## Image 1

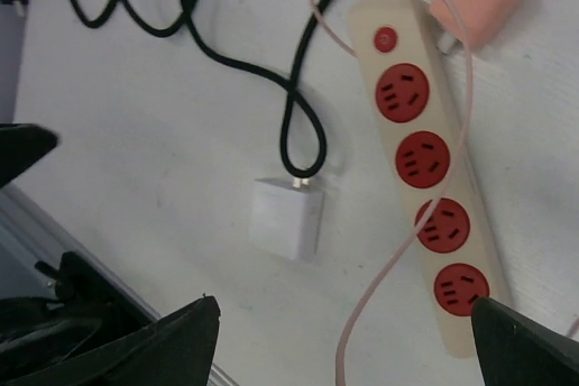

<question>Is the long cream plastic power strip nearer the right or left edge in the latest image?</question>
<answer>right</answer>
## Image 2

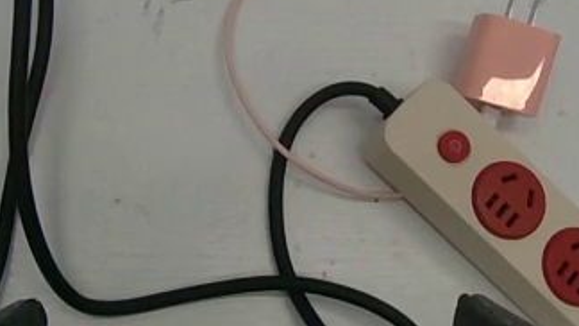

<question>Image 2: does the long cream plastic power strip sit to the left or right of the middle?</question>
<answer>right</answer>
